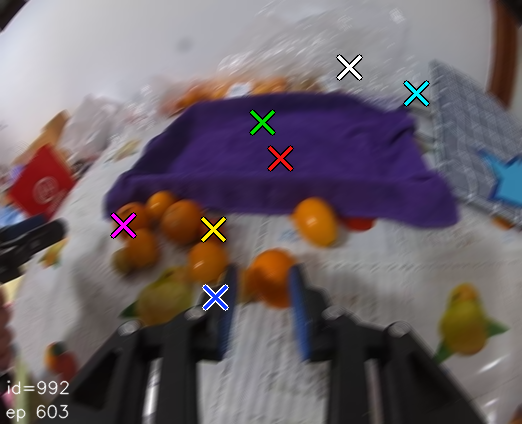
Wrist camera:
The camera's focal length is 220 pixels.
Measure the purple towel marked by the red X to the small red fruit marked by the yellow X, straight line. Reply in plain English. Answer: Around 12.0 cm, point to point.
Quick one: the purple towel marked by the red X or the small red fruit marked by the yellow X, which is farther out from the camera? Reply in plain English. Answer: the purple towel
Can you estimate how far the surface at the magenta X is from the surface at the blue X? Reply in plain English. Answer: That's roughly 15.4 cm.
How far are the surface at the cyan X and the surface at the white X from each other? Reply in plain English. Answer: Around 24.2 cm.
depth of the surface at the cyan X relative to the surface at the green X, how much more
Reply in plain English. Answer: It's 5.0 cm deeper.
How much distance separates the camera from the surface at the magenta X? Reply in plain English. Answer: 18.7 cm from the camera.
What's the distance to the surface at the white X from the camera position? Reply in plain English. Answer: Somewhere near 28.5 cm.
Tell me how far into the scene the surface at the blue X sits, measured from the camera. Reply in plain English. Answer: That's 8.8 cm.
